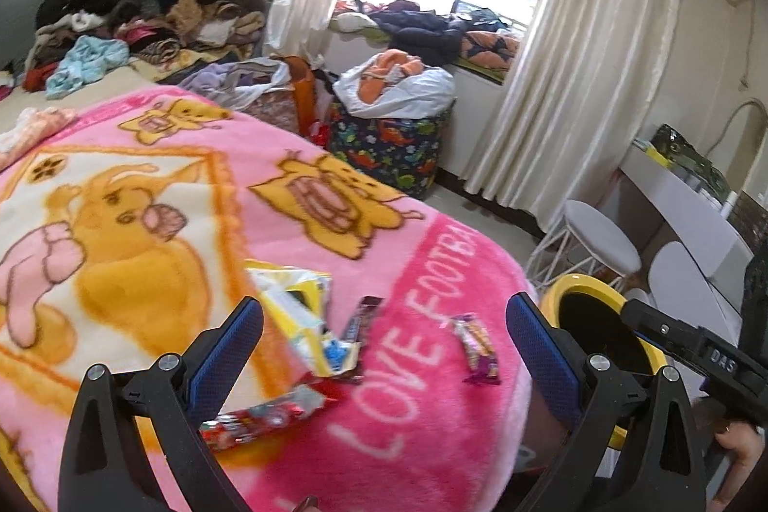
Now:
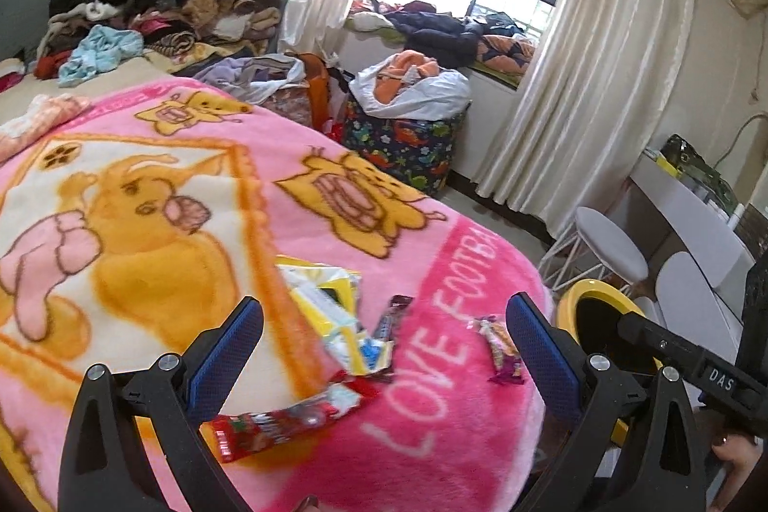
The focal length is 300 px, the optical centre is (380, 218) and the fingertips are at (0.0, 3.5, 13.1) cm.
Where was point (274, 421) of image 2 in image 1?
[238, 420]
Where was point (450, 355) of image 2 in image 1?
[422, 355]
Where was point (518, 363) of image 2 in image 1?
[493, 363]
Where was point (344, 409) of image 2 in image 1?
[309, 410]
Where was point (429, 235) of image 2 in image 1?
[405, 234]
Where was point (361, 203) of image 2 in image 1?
[335, 205]
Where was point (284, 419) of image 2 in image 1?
[248, 419]
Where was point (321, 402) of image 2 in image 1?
[285, 403]
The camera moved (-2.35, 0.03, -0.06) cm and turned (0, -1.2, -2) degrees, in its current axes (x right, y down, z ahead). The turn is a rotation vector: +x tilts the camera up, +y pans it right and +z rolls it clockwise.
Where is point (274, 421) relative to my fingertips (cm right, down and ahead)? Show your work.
In image 1: (238, 420)
Lens distortion: too large to triangulate
Estimated depth ≈ 12.9 cm
Right of the camera ≈ -5.8 cm
Down from the camera ≈ 11.1 cm
From the fingertips = (right, down, depth) - fingertips = (-5.8, 11.1, 12.9) - (0.0, 3.5, 13.1) = (-5.8, 7.6, -0.2) cm
Between the fingers? no
